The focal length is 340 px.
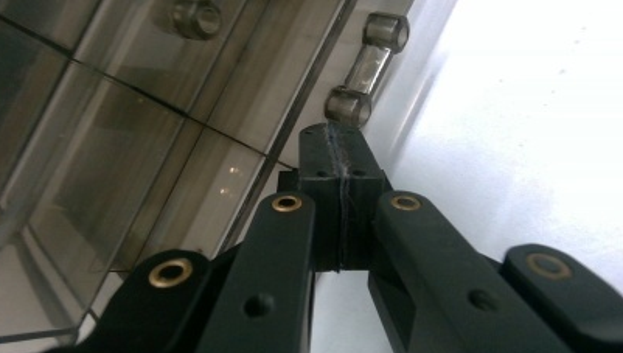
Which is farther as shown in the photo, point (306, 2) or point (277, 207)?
point (306, 2)

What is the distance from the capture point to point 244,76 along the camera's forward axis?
0.11 m

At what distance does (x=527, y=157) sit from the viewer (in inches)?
3.51

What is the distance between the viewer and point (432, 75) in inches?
4.21

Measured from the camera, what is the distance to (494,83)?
3.84 inches

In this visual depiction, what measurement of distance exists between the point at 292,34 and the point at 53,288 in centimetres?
10.6

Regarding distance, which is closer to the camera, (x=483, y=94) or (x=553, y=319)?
(x=553, y=319)

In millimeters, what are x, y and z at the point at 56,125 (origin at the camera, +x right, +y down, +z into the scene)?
(-58, -12, 75)

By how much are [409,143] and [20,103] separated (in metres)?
0.10

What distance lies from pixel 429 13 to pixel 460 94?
0.108ft

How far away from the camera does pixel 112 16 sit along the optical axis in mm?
76

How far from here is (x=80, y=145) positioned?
8.1 centimetres

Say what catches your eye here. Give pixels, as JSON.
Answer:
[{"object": "clear bar handle", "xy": [365, 70]}]

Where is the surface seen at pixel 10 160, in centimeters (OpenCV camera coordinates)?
(-6.5, -0.3, 7.1)

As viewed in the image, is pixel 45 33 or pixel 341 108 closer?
pixel 45 33

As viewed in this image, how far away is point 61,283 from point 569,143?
0.14 metres

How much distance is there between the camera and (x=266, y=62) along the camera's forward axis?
0.376ft

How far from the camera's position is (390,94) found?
0.11m
